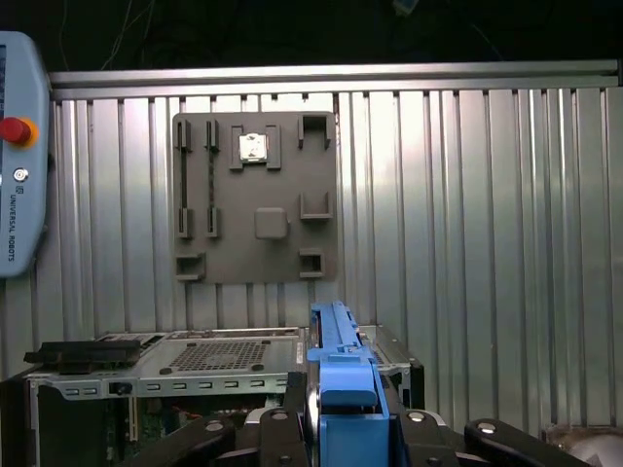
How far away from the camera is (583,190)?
1.656ft

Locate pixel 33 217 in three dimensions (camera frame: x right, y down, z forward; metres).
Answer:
(-0.331, -0.025, 0.453)

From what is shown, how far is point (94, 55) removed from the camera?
1300mm

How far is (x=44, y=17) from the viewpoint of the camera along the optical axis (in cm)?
130.0

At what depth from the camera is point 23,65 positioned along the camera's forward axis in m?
0.453

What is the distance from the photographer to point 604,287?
1.655ft

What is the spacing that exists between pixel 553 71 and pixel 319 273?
40.8 cm

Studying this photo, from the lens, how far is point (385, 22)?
1313 millimetres

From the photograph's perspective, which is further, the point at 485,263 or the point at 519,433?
the point at 485,263

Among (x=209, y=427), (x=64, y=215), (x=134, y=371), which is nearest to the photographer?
(x=209, y=427)

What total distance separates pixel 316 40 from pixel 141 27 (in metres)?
0.599

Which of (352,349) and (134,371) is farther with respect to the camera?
(134,371)

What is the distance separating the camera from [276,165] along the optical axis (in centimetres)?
47.5

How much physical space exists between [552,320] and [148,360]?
493mm

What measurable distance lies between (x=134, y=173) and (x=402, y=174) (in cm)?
34.4

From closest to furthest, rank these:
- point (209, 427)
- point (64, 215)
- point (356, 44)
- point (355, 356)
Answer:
point (209, 427), point (355, 356), point (64, 215), point (356, 44)

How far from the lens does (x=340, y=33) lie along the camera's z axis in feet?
4.293

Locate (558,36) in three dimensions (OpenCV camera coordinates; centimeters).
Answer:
(86.4, -70.9, 133.4)

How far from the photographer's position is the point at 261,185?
48.5 cm

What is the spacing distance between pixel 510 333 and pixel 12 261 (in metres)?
0.627

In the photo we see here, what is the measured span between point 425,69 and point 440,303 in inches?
12.00

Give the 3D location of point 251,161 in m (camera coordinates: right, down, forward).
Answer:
(-0.074, -0.094, 0.475)

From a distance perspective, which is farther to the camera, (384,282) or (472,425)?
(384,282)
